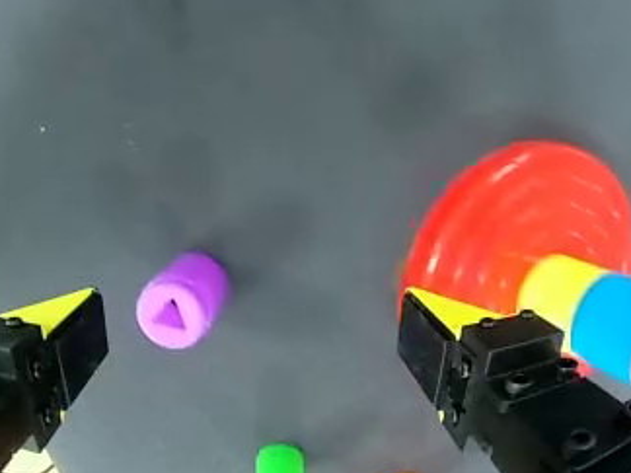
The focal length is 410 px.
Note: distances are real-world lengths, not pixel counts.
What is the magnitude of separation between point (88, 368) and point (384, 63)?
0.635 ft

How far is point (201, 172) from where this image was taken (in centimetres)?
20.5

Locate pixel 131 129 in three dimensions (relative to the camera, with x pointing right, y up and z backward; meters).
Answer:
(-0.098, 0.055, -0.199)

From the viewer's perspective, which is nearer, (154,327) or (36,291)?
(154,327)

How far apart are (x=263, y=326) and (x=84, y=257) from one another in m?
0.107

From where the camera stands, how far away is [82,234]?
0.674ft

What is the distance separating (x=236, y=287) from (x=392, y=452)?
0.149 meters

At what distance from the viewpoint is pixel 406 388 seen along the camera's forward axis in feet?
0.755

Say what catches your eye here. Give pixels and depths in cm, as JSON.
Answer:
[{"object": "purple cylinder", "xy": [182, 298], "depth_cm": 16.0}]

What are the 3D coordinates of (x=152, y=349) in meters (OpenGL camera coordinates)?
(-0.090, -0.068, -0.218)

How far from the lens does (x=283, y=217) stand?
211 mm

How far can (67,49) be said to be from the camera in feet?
0.616

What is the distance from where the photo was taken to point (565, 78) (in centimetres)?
21.1

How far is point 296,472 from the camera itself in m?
0.215

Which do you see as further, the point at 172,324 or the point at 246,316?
the point at 246,316

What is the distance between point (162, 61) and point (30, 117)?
0.297ft

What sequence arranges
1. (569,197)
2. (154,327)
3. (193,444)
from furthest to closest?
1. (193,444)
2. (569,197)
3. (154,327)

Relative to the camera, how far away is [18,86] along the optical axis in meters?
0.188
